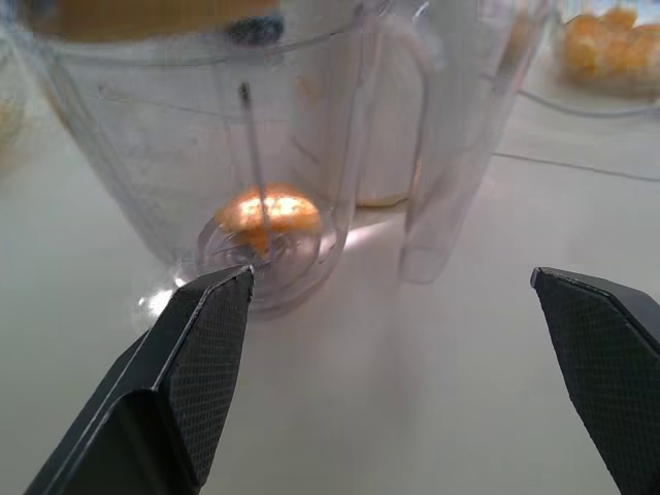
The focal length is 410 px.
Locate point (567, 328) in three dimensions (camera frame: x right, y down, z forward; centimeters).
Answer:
(5.1, 1.7, 8.5)

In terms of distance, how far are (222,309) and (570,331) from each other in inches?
2.81

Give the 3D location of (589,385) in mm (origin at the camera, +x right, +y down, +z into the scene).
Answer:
(50, 26, 77)

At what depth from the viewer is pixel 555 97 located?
1.217ft

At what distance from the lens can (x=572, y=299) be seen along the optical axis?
3.28 inches

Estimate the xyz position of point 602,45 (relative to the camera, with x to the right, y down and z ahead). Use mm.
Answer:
(247, -180, 359)

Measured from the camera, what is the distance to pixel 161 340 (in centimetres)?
6.4

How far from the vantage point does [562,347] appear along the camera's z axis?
0.289ft

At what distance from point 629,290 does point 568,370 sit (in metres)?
0.021

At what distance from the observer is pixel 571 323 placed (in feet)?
0.275

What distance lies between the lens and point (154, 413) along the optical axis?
0.057 m

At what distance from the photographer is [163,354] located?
61 mm

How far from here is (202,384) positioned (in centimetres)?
6.8

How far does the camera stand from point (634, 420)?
65 mm
